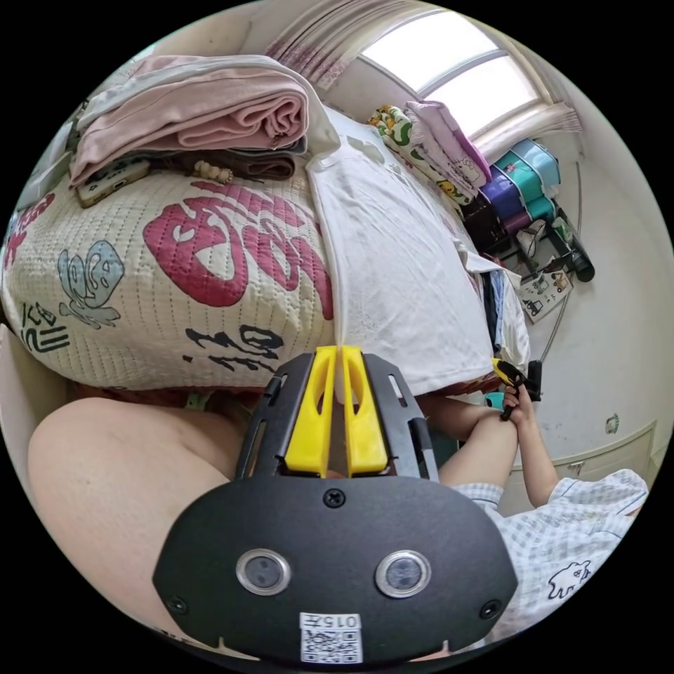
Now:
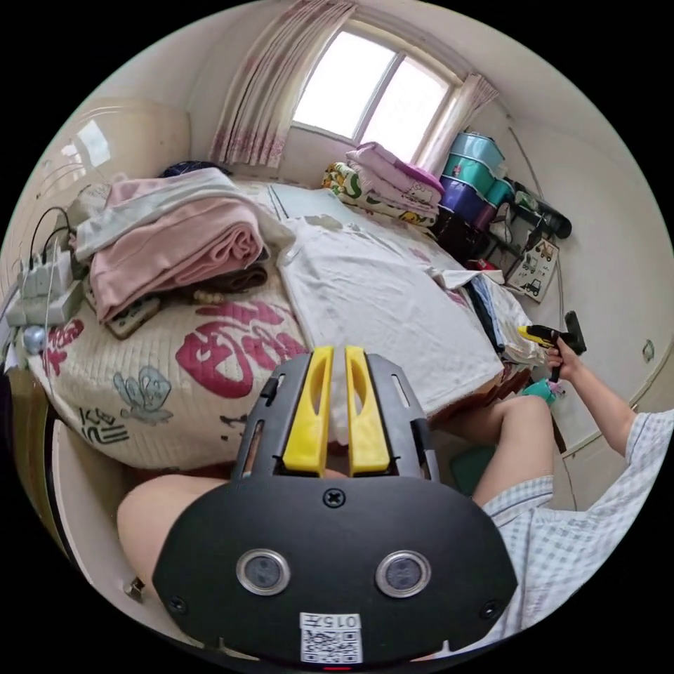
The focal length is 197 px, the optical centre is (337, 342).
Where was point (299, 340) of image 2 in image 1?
[319, 253]
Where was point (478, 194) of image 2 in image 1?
[520, 199]
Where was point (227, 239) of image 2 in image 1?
[267, 103]
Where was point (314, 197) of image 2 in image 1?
[357, 127]
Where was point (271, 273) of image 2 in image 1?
[297, 173]
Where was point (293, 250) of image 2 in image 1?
[328, 160]
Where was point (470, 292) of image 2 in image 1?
[485, 282]
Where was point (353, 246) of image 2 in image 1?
[392, 184]
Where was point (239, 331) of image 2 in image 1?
[243, 218]
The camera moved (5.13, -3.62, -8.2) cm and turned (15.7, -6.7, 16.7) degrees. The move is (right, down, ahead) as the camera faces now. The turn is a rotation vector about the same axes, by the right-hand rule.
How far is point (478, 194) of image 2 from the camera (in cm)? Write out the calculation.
In image 1: (520, 199)
Lens distortion: too large to triangulate
Depth ≈ 157.1 cm
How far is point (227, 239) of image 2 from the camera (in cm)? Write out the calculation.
In image 1: (267, 103)
Lens distortion: too large to triangulate
Depth ≈ 27.7 cm
